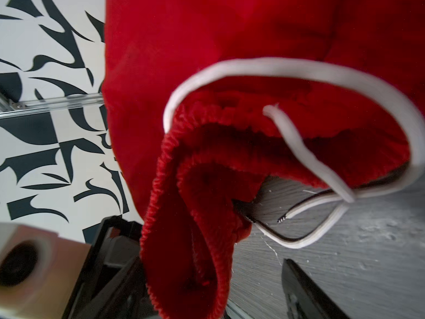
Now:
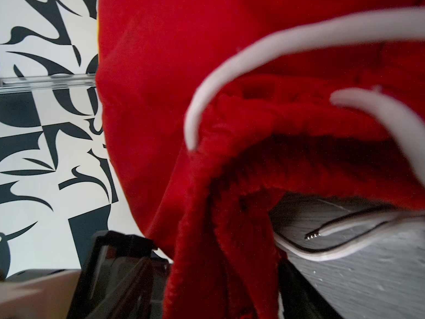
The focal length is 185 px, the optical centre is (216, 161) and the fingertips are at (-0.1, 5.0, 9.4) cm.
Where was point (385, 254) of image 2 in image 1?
[362, 234]
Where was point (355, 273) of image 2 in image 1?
[341, 257]
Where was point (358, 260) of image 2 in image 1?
[342, 244]
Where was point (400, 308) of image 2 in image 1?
[380, 285]
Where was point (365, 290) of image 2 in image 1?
[350, 272]
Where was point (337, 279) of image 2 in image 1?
[327, 265]
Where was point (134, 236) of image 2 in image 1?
[134, 222]
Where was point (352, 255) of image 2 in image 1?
[333, 239]
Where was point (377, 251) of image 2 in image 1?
[356, 232]
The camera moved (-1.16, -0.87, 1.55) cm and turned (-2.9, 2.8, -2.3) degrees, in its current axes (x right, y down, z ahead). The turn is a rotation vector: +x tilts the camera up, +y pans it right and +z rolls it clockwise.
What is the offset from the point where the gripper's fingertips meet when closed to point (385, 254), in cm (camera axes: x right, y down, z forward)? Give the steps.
Same point in image 1: (362, 234)
Lens distortion: small
Corrected for the turn = (362, 234) rotated by (2.9, -2.8, 2.3) degrees = (343, 226)
Disparity in x = 343 − 385 = -42 px
Pixels from centre = 343 − 216 = 127 px
Depth = (focal length × move right − pixels from centre × move ahead) / disparity = (185 × (-1.16) − 127 × 1.55) / (-42) = (-214.6 − 196.85) / (-42) = -411.45 / (-42) = 9.8 cm
Right of the camera ≈ 9.0 cm
Down from the camera ≈ 4.6 cm
From the fingertips = (right, down, depth) − fingertips = (9.0, 4.6, 9.8) − (-0.1, 5.0, 9.4) = (9.1, -0.4, 0.4) cm
Between the fingers? no
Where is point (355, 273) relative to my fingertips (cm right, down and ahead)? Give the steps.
Same point in image 1: (341, 257)
Lens distortion: small
Corrected for the turn = (341, 257) rotated by (2.9, -2.8, 2.3) degrees = (322, 247)
Disparity in x = 322 − 355 = -33 px
Pixels from centre = 322 − 216 = 106 px
Depth = (focal length × move right − pixels from centre × move ahead) / disparity = (185 × (-1.16) − 106 × 1.55) / (-33) = (-214.6 − 164.3) / (-33) = -378.9 / (-33) = 11.5 cm
Right of the camera ≈ 8.7 cm
Down from the camera ≈ 6.5 cm
From the fingertips = (right, down, depth) − fingertips = (8.7, 6.5, 11.5) − (-0.1, 5.0, 9.4) = (8.8, 1.5, 2.1) cm
Between the fingers? no
